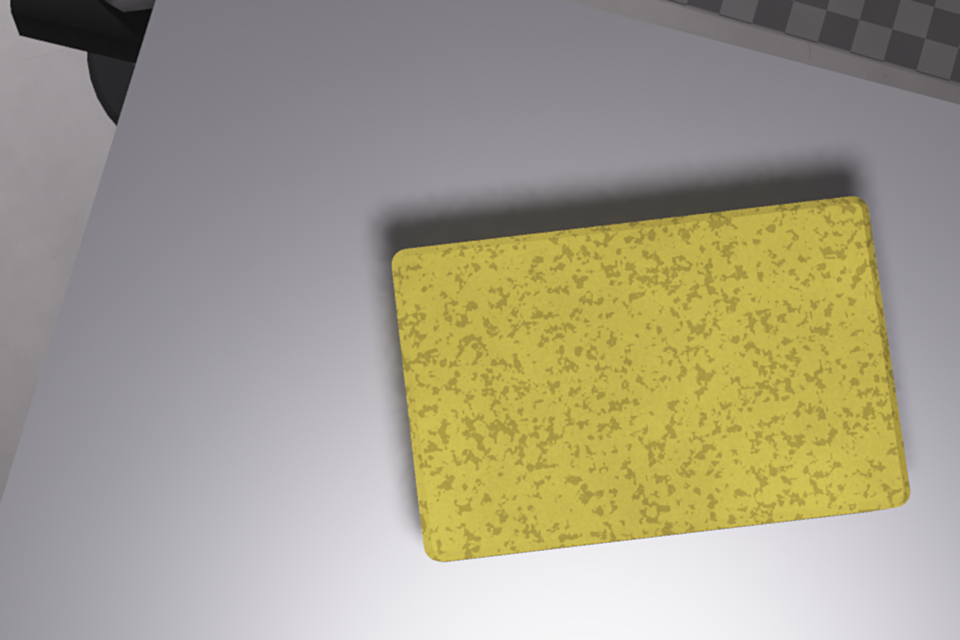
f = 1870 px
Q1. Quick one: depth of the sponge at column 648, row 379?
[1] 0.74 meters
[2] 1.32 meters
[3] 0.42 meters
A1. 3

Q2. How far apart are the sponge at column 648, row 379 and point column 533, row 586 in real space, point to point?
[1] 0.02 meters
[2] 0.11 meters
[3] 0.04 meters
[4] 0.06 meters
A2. 4

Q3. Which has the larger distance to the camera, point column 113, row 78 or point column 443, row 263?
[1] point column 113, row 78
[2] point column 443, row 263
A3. 1

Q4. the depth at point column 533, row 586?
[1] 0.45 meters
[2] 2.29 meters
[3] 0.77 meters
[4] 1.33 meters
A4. 1

